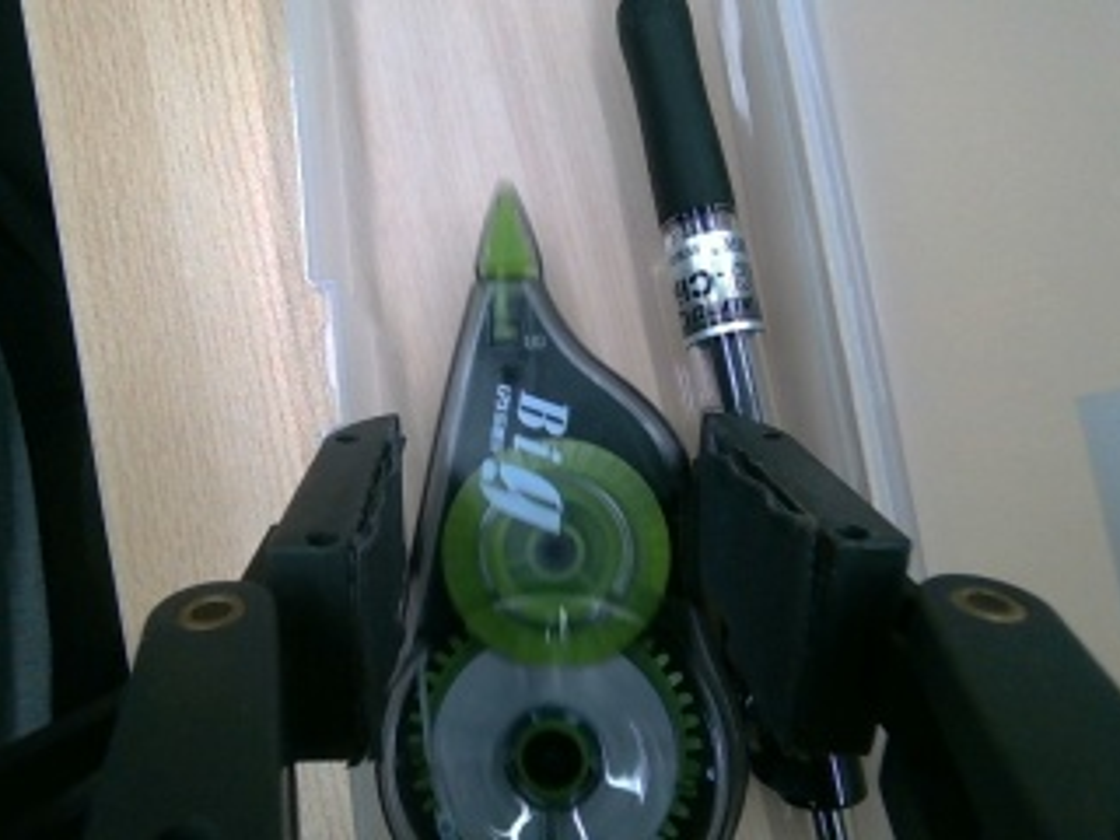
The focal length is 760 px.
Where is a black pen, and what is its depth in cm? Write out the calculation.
Pixel: (701, 232)
Edge pixels: (660, 216), (732, 201)
Size in the image = sqrt((732 - 660)^2 + (216 - 201)^2) = 74 px
Actual size: about 1.1 cm
Distance from the camera = focal length * actual size / size in the image = 760 * 1.1 / 74 = 11.3 cm
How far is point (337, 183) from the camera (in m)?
0.132
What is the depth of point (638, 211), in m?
0.127
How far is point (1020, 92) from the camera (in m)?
0.124
